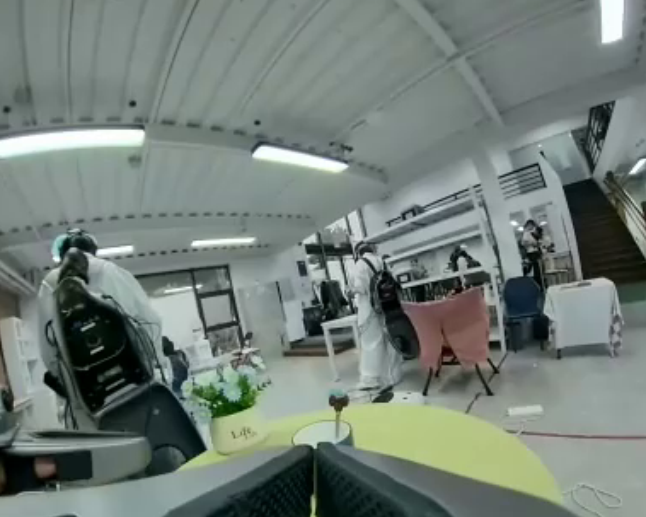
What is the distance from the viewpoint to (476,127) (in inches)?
132.76

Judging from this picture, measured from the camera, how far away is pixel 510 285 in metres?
2.85

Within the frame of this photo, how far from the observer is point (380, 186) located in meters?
4.69

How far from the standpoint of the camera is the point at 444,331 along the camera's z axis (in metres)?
1.85

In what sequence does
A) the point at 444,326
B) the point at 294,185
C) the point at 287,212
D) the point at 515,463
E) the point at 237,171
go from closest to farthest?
the point at 515,463 → the point at 444,326 → the point at 237,171 → the point at 294,185 → the point at 287,212

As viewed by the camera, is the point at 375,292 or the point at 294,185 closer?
the point at 375,292

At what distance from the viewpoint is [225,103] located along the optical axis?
2.25 m

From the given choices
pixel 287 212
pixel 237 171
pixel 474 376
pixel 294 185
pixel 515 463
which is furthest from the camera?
pixel 287 212

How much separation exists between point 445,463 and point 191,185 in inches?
149.52

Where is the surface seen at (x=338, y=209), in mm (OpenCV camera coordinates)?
(303, -984, 5221)

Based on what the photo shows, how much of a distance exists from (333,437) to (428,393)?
2.23 metres

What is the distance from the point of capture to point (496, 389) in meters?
1.73

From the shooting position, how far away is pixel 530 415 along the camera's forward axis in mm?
1210

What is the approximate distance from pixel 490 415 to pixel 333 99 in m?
3.10

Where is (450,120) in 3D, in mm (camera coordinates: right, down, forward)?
(1662, -1886, 3209)

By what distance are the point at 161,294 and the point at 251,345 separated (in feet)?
6.64

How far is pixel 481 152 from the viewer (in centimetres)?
337.4

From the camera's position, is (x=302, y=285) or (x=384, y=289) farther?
(x=302, y=285)

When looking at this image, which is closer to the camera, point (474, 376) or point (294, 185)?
point (474, 376)

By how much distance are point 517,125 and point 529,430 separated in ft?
11.99

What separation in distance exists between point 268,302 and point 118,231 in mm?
2978

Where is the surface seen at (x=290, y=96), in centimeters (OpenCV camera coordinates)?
(-29.6, -157.7, 240.7)

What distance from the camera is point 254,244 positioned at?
527.9 cm
